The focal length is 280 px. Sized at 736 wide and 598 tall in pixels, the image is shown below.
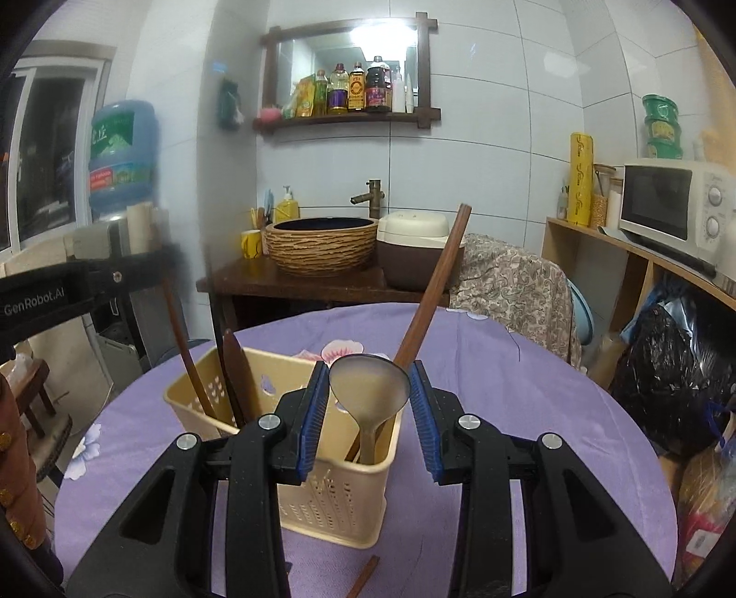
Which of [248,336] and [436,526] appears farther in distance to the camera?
[248,336]

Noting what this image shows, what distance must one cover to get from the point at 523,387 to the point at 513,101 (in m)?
1.122

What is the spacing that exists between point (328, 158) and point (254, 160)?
1.113ft

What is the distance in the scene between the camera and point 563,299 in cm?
67.0

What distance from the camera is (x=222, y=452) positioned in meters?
0.066

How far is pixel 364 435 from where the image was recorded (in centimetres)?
11.8

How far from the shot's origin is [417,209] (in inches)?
42.71

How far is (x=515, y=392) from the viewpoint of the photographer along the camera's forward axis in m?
0.342

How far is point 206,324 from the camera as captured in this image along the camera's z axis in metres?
0.940

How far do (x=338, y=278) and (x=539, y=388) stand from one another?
597mm

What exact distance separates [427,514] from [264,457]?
22.2 centimetres

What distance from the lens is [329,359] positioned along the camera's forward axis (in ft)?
1.406

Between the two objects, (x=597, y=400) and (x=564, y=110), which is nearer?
(x=597, y=400)

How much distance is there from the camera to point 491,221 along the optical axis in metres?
1.058

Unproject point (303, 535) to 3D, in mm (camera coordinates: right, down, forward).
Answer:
(-56, 207, 176)

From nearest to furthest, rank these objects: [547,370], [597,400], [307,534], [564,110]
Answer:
[307,534], [597,400], [547,370], [564,110]

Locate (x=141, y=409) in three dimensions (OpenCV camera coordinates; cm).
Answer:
(-32.1, 16.0, 28.0)

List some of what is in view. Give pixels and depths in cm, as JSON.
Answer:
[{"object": "dull silver-grey metal spoon", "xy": [368, 387], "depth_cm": 12.5}, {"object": "cream-yellow plastic utensil basket", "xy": [331, 497], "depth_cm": 12.7}, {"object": "counter", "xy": [529, 414], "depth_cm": 29.9}, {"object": "basket stand reddish-brown wooden chopsticks", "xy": [433, 285], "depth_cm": 15.4}]
